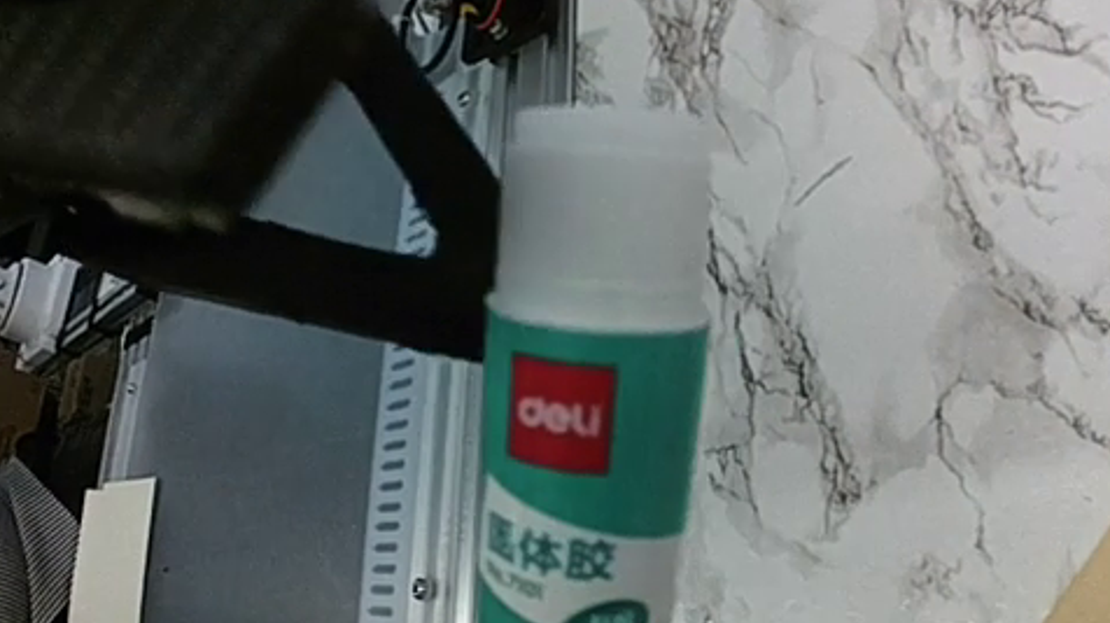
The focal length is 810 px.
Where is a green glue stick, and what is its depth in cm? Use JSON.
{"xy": [598, 346], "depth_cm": 6.0}
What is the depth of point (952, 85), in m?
0.262
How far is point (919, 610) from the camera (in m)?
0.214
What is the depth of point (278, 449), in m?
0.482
